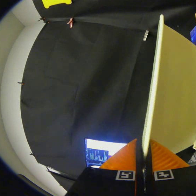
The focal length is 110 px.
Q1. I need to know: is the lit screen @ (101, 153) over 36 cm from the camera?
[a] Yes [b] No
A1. [a] Yes

